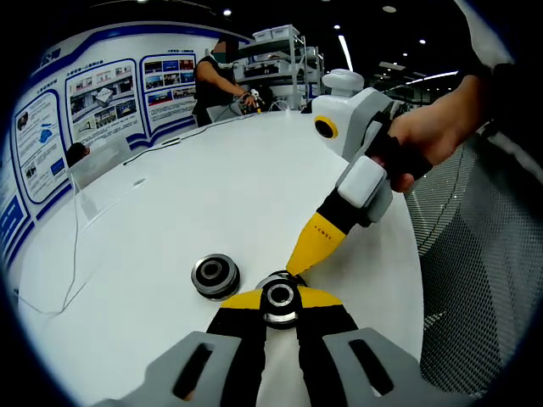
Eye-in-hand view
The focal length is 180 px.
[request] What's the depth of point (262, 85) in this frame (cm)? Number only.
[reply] 244
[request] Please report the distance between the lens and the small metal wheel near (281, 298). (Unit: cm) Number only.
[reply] 12
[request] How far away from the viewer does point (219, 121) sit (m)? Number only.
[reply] 1.32
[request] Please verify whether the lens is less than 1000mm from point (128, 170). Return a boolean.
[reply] true
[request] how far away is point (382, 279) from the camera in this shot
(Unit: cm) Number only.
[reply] 14
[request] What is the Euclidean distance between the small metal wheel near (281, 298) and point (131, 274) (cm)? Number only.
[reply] 18
